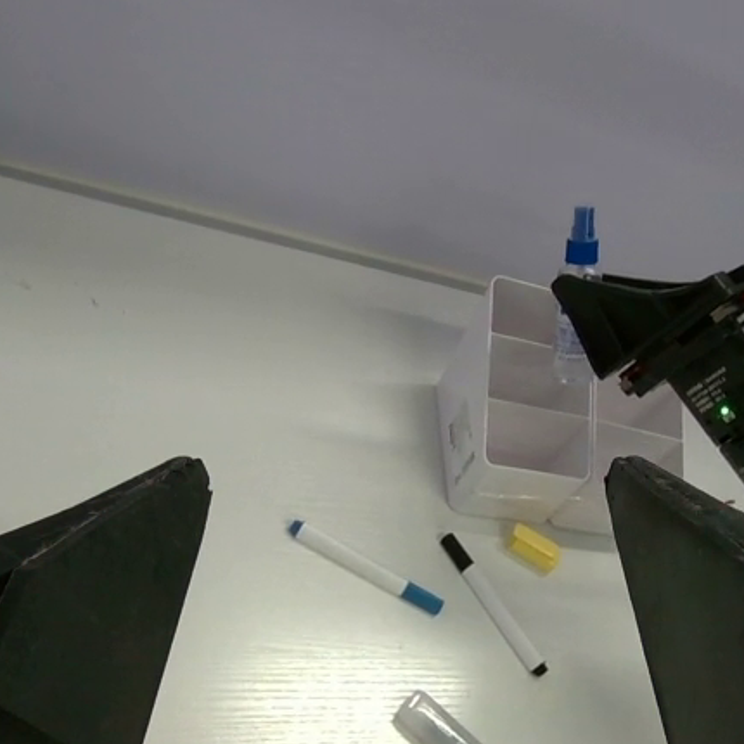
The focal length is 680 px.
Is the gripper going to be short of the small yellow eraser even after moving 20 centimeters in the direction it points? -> no
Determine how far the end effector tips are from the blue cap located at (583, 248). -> about 35.1 centimeters
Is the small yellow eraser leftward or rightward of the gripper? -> right
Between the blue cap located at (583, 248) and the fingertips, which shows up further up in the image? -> the blue cap located at (583, 248)
